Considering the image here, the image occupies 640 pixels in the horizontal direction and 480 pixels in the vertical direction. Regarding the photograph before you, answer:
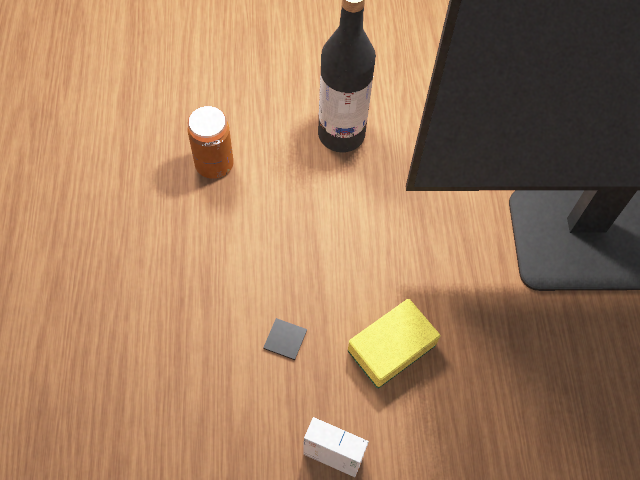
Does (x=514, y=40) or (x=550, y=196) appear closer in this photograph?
(x=514, y=40)

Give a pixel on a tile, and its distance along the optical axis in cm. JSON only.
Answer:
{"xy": [285, 339], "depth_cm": 109.2}

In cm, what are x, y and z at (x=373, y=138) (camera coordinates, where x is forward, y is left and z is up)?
(125.7, -8.5, 16.2)

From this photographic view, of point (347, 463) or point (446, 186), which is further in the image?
point (446, 186)

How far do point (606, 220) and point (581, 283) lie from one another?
0.325ft

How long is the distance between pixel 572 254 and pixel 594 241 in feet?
0.139

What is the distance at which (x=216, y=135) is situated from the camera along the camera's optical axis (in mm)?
1117

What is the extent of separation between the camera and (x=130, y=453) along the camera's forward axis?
3.345 feet

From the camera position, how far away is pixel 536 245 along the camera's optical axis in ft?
3.820

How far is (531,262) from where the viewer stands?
3.776ft

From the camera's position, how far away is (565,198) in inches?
47.36

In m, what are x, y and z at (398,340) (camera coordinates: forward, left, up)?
(1.058, -0.105, -0.135)

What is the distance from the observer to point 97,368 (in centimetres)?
107.1

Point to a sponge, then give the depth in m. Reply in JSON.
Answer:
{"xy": [393, 343], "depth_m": 1.056}

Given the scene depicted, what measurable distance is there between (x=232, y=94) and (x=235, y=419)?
53.6 cm

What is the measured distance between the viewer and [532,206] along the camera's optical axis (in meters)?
1.195

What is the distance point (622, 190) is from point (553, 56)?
0.335 meters

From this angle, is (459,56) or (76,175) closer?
(459,56)

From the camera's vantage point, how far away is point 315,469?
3.335 feet
